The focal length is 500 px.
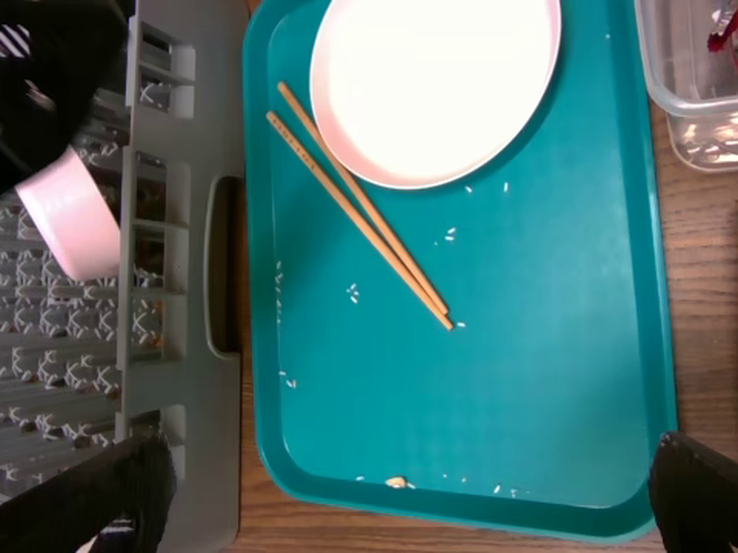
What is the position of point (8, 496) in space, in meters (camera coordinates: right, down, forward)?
(-0.340, 0.210, 0.500)

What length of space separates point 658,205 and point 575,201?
1.88 inches

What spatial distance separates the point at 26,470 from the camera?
0.47 m

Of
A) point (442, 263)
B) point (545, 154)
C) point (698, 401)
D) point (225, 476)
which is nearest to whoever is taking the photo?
point (698, 401)

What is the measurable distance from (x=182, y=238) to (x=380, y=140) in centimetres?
17.3

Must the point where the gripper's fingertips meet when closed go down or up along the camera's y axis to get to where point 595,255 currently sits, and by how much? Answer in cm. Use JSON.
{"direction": "up", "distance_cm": 4.7}

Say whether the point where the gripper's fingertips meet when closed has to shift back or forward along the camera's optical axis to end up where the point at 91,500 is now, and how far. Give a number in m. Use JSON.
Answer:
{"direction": "back", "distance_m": 0.019}

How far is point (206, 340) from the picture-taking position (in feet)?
1.37

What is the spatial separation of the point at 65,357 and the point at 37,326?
8.3cm

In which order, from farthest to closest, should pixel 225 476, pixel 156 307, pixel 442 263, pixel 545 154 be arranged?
pixel 225 476 → pixel 156 307 → pixel 442 263 → pixel 545 154

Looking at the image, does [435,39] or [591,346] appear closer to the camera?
[591,346]

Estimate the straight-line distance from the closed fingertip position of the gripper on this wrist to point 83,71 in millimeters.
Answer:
206

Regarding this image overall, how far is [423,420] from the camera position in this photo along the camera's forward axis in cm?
34.5

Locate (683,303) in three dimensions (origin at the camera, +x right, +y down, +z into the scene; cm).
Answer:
(17.8, 1.5, 26.7)

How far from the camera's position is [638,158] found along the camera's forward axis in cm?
27.3

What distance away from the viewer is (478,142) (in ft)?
1.08

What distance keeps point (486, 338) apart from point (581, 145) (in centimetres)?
13.6

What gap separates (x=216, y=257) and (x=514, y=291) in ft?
0.82

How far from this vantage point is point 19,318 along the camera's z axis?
1.914ft

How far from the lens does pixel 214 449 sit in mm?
420

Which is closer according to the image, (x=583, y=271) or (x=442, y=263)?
(x=583, y=271)

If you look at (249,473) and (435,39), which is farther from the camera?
(249,473)

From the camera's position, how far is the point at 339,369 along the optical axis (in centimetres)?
38.5

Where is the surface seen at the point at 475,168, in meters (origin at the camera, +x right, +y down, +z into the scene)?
(0.070, -0.070, 0.317)

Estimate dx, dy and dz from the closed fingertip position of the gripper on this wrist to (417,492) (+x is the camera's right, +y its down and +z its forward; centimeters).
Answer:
(2.7, 11.6, 25.2)

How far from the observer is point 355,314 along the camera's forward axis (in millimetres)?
378

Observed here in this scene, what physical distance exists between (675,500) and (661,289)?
0.690 feet
